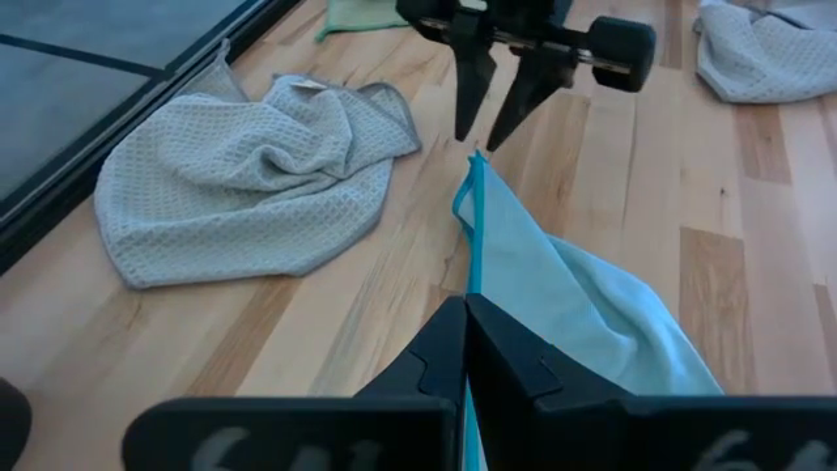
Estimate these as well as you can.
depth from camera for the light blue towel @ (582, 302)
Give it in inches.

Somewhere near 11.2 in.

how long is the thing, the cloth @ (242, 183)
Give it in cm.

Estimated 24.9 cm.

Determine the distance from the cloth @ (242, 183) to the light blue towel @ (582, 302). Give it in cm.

Somewhere around 27.2 cm.

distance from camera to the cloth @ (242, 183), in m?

Close to 0.339 m.

